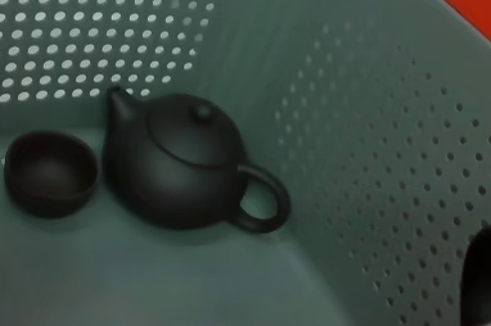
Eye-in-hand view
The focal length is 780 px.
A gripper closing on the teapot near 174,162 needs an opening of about 8.3 cm.
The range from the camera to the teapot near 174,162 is 39.3 cm.
